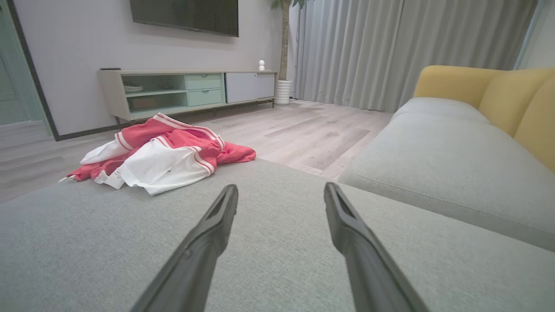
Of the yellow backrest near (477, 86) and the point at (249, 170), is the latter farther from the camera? No
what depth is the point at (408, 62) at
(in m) 2.953 metres
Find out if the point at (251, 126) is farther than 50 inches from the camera Yes
